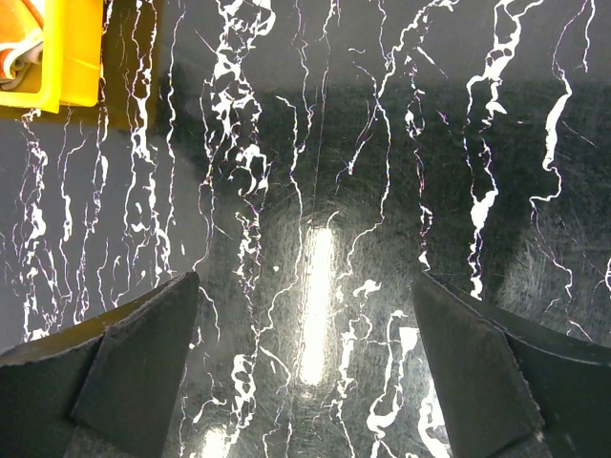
Figure out the depth difference between point (123,66) and the closer point (251,163)
I need it in inches. -> 2.0
How much distance separates the camera from point (77,303) in inches? -> 16.8
Which one is closer up, point (427,89) or point (40,434)? -> point (40,434)
Camera-to-point (523,324) range in inches? -> 3.6
Point (262,91): more than 5.1 in from the lens or not? Reply YES or NO. -> YES
So how far is point (123,66) from point (77,303) in inches? -> 10.5
How long would a straight line from point (523,324) to point (40,434) be in inches? -> 4.1
